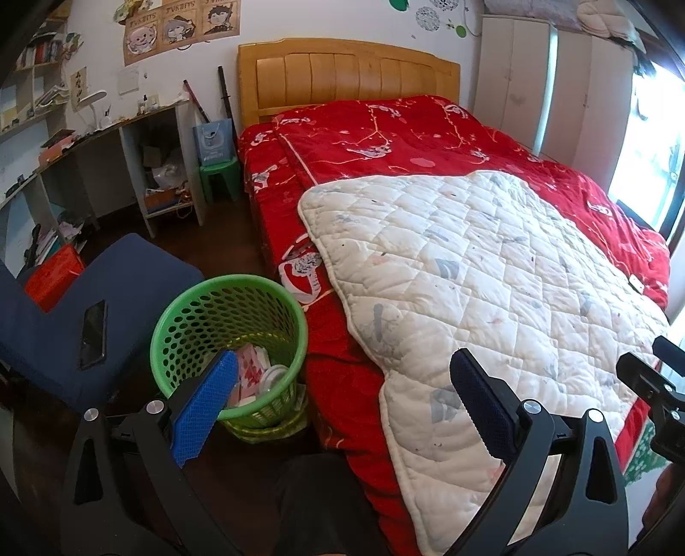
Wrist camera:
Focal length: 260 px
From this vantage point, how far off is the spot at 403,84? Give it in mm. 1578
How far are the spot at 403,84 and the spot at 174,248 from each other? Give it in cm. 193.7
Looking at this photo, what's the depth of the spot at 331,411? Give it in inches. 12.1
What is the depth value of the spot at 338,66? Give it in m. 1.373
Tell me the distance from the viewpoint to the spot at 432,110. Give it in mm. 1471
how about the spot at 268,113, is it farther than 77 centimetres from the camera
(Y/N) Y
